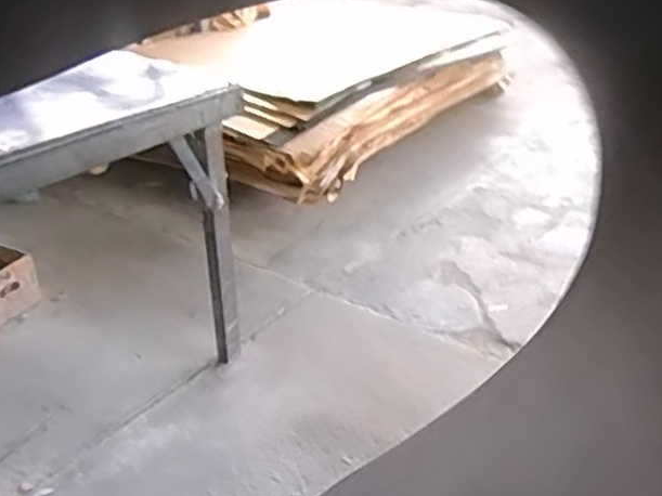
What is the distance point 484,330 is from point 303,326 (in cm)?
56.3

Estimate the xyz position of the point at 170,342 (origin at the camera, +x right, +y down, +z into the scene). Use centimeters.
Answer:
(-46.4, 27.7, 207.5)

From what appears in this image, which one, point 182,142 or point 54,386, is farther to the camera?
point 54,386

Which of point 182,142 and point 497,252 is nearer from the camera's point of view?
point 182,142

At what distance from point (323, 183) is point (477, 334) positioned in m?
0.950

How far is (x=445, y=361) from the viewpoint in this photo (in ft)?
6.744

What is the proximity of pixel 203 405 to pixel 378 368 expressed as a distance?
1.633 feet

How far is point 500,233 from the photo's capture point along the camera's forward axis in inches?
113.42

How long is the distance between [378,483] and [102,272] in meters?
1.490

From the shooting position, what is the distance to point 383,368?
6.591 feet

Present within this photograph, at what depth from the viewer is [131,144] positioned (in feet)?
4.797

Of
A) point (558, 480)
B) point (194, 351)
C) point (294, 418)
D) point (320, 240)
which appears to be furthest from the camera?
point (320, 240)

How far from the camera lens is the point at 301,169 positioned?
8.662 feet

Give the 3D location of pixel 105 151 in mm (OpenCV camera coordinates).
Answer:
(-433, -182, 1422)

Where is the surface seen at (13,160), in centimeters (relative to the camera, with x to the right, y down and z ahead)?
(-53.7, -14.4, 125.0)

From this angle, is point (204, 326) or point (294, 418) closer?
point (294, 418)

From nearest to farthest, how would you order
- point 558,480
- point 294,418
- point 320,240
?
1. point 558,480
2. point 294,418
3. point 320,240

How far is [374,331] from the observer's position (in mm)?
2149

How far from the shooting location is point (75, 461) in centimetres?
160.3

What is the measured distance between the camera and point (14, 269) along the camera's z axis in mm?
2193

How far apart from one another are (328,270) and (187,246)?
499 millimetres

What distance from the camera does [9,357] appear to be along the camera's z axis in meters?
1.949

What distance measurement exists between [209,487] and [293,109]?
1611mm
